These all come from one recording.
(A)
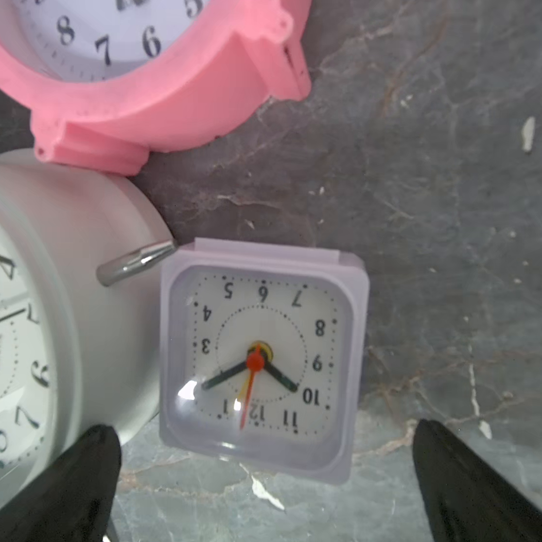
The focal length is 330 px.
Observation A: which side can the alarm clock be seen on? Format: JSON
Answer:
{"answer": "left"}
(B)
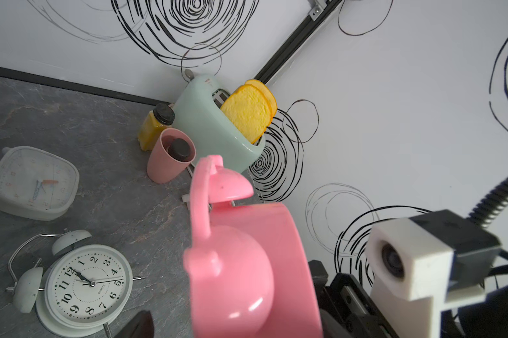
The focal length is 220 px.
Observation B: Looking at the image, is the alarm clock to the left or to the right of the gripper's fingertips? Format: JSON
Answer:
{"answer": "left"}
